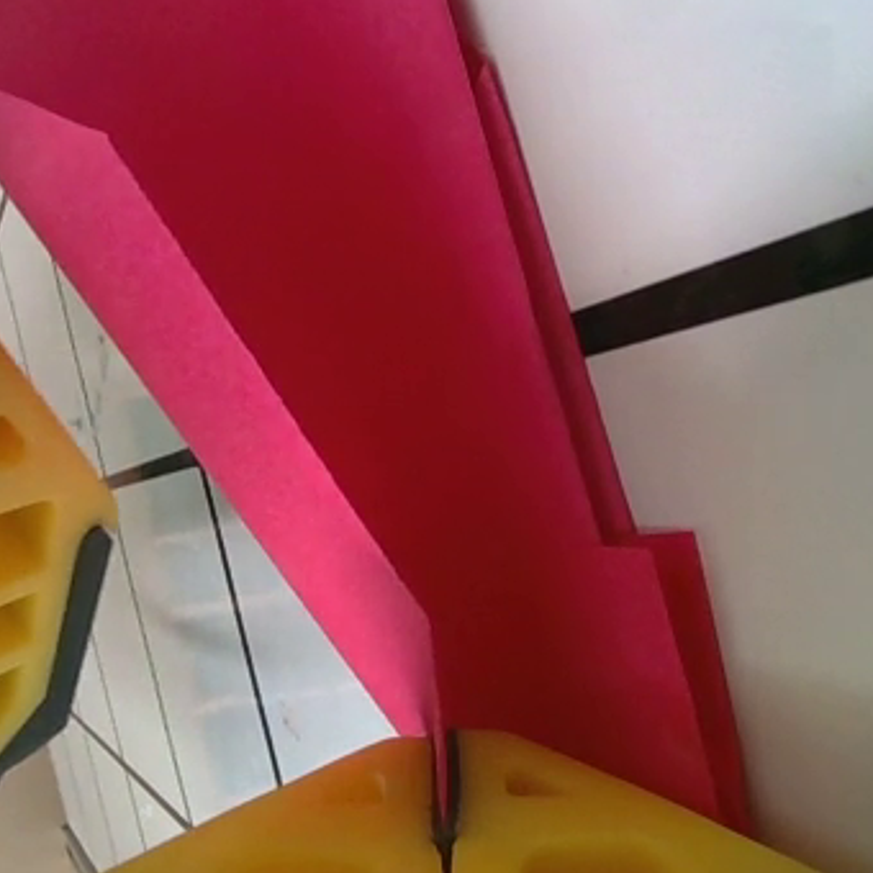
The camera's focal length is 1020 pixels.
Measured sideways from the fingers, the position of the paper seen at (350, 304) is 0.9 centimetres left.
